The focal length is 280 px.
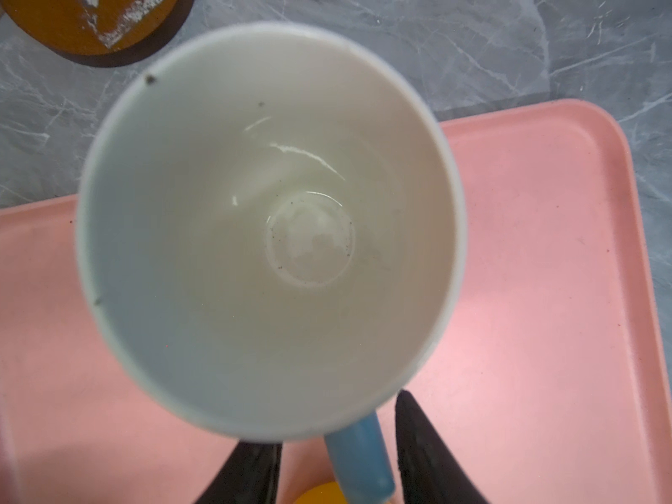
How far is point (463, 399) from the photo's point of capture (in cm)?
16.7

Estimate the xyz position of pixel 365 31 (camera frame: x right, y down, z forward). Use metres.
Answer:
(0.018, -0.122, 0.165)

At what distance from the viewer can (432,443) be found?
0.230 ft

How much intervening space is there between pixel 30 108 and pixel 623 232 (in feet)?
1.147

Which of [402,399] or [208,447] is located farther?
[208,447]

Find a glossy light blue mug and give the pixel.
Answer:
(269, 227)

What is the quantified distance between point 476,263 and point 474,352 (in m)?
0.049

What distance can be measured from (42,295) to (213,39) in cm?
18.8

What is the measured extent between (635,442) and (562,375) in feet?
0.192

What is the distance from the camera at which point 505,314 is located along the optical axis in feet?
0.544

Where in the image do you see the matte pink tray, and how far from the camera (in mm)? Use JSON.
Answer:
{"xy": [558, 305], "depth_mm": 166}

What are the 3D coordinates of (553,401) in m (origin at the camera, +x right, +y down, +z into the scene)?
(0.130, 0.083, 0.167)

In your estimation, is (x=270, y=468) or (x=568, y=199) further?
(x=568, y=199)

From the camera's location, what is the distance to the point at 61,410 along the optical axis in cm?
16.6

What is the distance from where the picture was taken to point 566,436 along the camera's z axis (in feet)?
0.550

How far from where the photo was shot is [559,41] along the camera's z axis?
0.166m

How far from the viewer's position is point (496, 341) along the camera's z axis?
0.166m

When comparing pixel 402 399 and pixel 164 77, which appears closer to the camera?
pixel 164 77

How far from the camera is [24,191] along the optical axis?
0.166 meters
